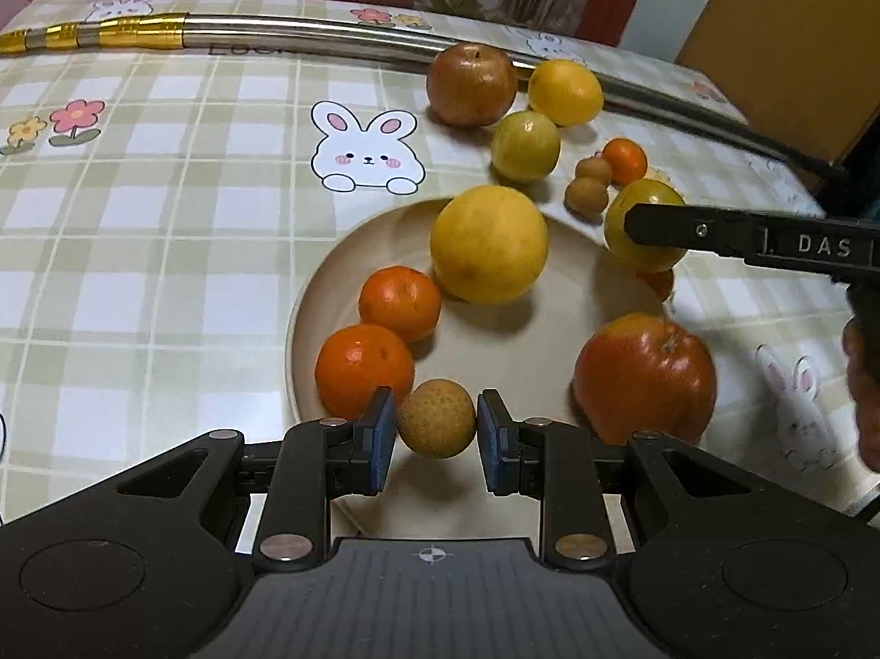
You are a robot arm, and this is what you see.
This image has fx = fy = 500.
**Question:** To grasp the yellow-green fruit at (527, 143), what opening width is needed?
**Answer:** 4.5 cm

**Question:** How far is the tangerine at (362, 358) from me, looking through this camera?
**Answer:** 17.8 cm

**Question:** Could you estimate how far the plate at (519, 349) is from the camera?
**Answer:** 24.0 cm

